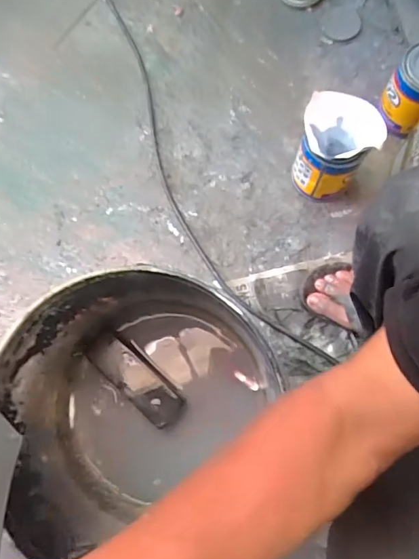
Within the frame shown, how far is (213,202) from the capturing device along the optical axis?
78.4 centimetres

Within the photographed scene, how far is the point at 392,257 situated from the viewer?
1.052 ft

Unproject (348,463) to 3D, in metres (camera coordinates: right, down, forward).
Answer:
(0.094, 0.124, 0.295)

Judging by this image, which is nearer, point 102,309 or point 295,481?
point 295,481

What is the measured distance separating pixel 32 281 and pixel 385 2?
846 millimetres

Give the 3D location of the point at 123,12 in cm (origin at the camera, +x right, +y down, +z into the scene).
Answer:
(-16.8, -52.4, 82.0)

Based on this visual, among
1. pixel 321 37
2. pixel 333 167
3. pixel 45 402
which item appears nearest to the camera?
pixel 45 402

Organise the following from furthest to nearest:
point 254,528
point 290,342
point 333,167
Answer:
point 290,342 → point 333,167 → point 254,528

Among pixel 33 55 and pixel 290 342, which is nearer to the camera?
pixel 290 342

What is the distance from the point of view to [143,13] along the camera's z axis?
0.83 metres

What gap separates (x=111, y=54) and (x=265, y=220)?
0.46m

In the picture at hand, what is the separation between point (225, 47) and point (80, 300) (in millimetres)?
595

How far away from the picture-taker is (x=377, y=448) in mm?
298

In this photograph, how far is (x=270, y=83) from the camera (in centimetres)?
79.3

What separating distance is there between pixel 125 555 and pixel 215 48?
32.65 inches

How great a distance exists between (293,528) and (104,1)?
946mm

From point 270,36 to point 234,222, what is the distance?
37.0 centimetres

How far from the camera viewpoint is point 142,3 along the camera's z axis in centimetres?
81.6

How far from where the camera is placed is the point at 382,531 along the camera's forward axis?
0.39m

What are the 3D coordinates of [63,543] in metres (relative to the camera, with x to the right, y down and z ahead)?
(-0.142, 0.257, 0.438)

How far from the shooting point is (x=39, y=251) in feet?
2.60

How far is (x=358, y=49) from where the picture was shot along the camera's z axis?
78.8 cm

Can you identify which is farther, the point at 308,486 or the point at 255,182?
the point at 255,182
